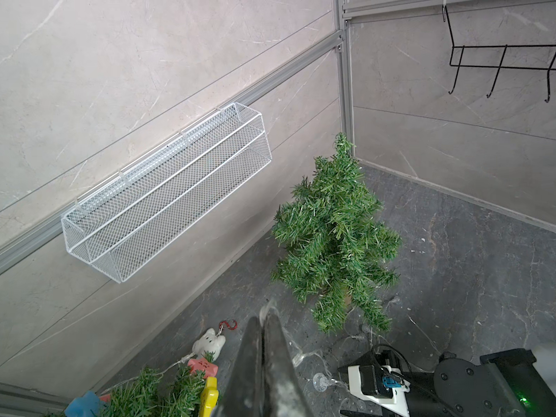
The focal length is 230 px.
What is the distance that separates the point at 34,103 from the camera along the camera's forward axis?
1.182ft

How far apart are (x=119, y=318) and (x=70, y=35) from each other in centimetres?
62.2

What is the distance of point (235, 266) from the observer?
30.35 inches

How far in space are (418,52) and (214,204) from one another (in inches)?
25.62

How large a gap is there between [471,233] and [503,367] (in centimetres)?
42.3

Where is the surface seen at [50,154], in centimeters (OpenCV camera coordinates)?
(-42.0, -9.4, 40.0)

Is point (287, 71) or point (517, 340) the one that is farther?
point (287, 71)

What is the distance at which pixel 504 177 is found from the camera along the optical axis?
0.678 meters

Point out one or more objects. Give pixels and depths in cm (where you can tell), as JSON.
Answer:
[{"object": "white plush keychain", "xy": [211, 343], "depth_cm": 59.3}, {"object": "string light", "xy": [320, 381]}]

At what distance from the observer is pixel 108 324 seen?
2.016 feet

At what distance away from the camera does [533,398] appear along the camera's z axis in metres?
0.289

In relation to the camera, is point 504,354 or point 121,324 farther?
point 121,324

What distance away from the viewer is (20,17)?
1.028ft

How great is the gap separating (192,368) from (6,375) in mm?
469

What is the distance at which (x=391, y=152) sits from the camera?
883 millimetres

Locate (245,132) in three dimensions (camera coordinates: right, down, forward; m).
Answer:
(-0.080, -0.169, 0.544)

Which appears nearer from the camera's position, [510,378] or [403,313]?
[510,378]

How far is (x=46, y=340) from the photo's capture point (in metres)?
0.528
